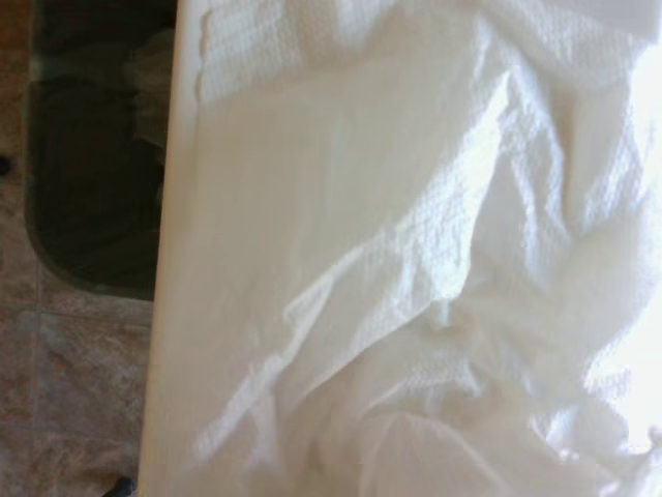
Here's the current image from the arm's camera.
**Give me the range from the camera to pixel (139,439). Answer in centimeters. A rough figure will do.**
104 centimeters.

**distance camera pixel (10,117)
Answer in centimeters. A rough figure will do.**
I'd estimate 97 centimeters.

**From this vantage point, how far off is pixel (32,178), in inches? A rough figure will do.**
The depth is 23 inches.

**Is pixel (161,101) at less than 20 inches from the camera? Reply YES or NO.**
NO

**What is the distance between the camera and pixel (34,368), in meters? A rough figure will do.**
1.02 meters, roughly.

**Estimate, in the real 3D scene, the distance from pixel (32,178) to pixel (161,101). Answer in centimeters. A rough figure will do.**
21 centimeters

